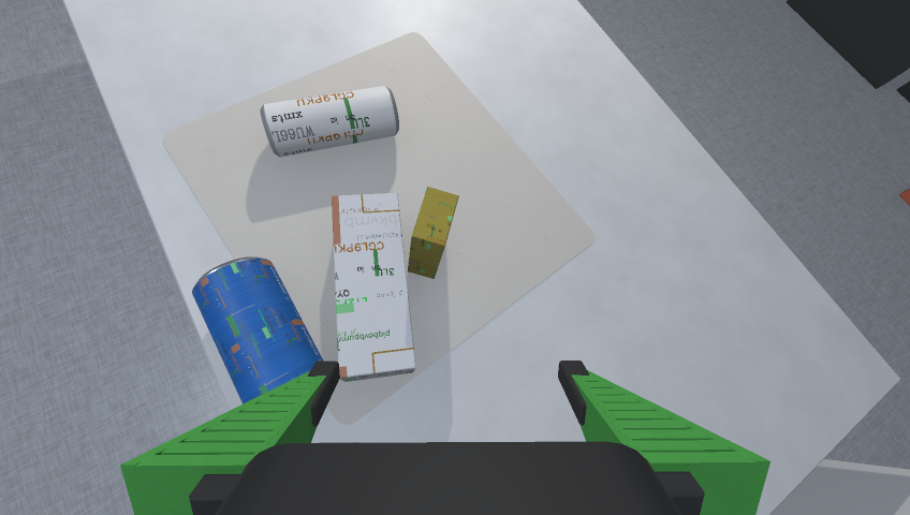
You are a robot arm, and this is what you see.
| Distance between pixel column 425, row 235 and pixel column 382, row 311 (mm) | 75 |
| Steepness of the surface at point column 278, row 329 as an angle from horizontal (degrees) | 31 |
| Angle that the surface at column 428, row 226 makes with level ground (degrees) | 0 |
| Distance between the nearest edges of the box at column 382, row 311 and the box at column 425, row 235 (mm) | 5 |
